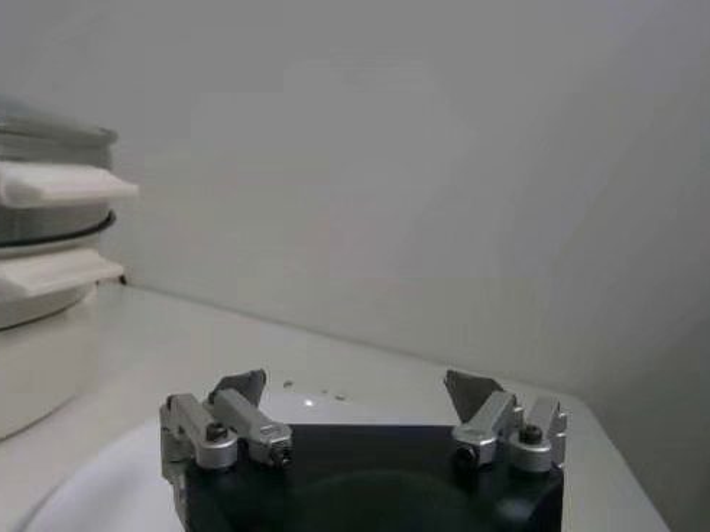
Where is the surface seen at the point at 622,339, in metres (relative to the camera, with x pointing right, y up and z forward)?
(0.323, -0.088, 0.589)

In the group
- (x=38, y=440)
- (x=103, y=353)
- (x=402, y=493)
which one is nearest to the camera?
(x=402, y=493)

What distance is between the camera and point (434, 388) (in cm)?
54.6

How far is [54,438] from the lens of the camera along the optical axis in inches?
13.28

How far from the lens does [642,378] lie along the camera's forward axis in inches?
23.43

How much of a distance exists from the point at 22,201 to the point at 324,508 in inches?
9.78

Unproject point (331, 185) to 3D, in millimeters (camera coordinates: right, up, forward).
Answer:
(-30, 101, 605)

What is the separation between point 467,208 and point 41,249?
44.6 centimetres

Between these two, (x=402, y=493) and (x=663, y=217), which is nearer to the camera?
(x=402, y=493)

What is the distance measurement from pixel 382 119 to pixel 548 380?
387mm

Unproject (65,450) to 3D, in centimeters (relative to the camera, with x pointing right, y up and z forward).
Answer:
(-20.6, -13.1, 32.8)

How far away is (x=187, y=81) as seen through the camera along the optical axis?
612 mm

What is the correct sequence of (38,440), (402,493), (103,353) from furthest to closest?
1. (103,353)
2. (38,440)
3. (402,493)

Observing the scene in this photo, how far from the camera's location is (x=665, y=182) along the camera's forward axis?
1.786ft

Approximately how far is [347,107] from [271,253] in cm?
21.0

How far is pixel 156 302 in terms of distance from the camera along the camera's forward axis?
63.6 cm

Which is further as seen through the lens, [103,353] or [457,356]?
[457,356]

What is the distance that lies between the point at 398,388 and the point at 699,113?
0.436 metres

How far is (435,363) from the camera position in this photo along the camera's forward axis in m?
0.620

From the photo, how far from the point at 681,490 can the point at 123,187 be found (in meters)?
0.729

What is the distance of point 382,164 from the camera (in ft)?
1.933

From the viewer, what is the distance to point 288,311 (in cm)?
64.8
